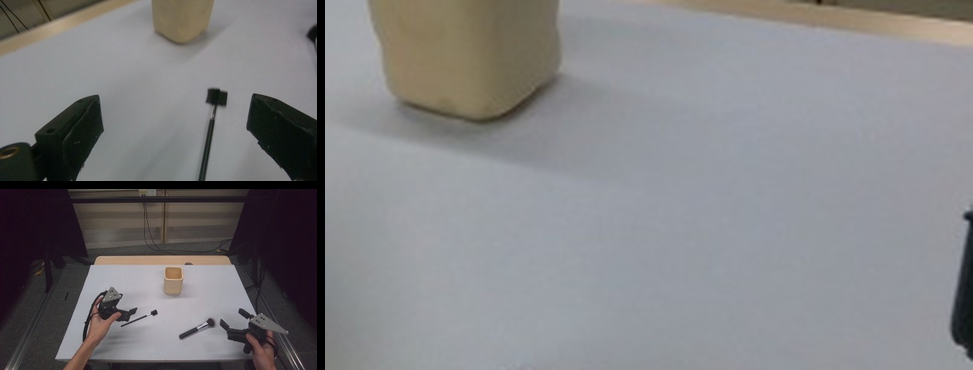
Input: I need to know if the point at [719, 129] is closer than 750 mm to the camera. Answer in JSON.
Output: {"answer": true}
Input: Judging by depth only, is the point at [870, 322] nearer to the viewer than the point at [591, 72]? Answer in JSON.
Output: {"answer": true}
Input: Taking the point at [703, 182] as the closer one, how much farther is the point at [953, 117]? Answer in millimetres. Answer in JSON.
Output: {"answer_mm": 50}
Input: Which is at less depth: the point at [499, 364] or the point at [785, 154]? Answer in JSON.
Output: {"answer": "point at [499, 364]"}
